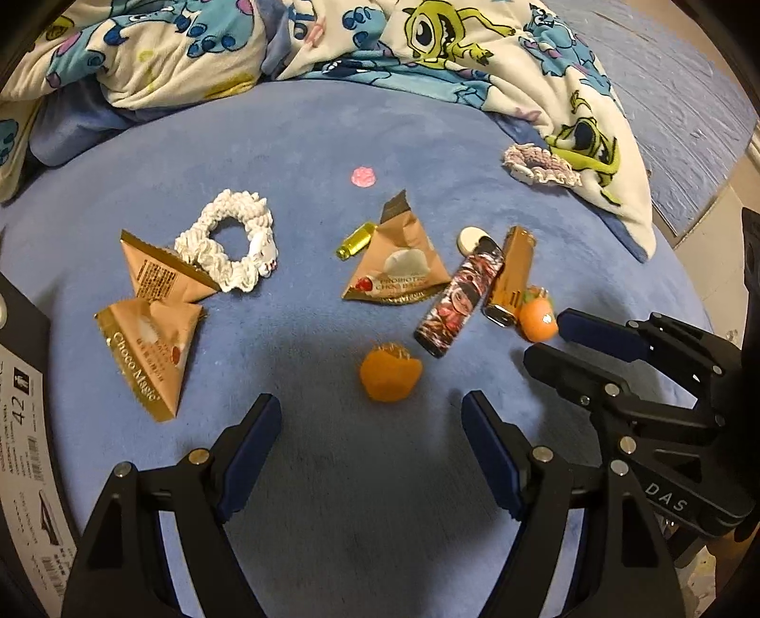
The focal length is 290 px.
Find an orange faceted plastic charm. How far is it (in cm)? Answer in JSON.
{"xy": [390, 377], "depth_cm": 11.3}
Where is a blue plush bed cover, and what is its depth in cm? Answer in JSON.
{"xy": [295, 157], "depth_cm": 20.3}
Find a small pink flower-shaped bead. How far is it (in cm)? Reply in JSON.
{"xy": [363, 177], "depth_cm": 19.7}
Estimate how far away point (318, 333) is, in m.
0.136
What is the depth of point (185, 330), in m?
0.116
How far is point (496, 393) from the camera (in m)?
0.131
